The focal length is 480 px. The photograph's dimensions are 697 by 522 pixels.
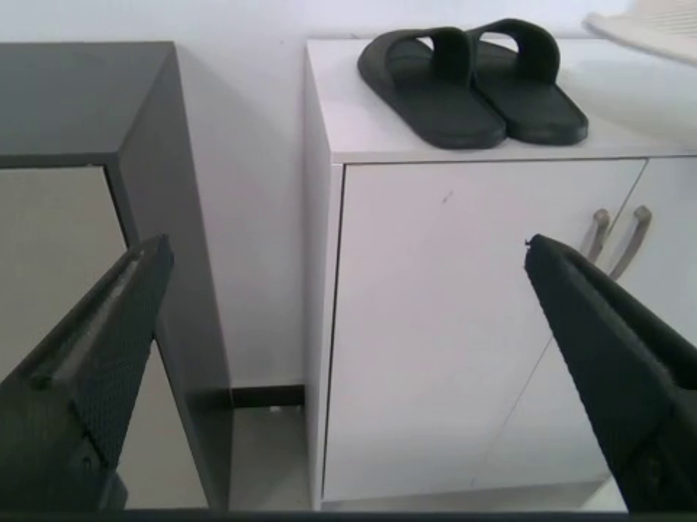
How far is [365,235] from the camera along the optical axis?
339mm

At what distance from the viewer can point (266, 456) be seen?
0.794 meters

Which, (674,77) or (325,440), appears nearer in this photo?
(674,77)

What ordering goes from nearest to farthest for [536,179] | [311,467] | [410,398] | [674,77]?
[536,179] < [674,77] < [410,398] < [311,467]

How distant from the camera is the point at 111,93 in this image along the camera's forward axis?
339 mm

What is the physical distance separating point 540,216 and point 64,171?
0.318 metres

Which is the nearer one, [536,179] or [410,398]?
[536,179]

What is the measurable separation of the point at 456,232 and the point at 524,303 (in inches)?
4.45

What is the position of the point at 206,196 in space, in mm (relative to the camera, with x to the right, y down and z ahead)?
(-172, -78, 565)

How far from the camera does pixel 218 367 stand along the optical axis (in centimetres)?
68.1

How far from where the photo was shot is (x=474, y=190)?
12.90 inches

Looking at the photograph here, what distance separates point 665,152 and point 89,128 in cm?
38.1

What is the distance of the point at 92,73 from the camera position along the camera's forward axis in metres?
0.369

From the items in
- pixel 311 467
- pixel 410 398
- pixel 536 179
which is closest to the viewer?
pixel 536 179

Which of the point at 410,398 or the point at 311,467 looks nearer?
the point at 410,398

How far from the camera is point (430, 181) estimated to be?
316 millimetres

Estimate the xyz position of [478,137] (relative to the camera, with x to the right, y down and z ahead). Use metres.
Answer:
(0.080, -0.077, 0.302)

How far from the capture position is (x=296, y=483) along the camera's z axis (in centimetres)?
77.1

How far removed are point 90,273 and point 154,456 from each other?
11.11 inches

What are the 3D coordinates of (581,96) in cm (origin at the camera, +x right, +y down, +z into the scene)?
(17.9, -12.7, 37.8)

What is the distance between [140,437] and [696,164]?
0.538 metres

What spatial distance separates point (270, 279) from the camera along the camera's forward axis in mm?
663

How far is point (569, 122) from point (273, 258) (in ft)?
1.352
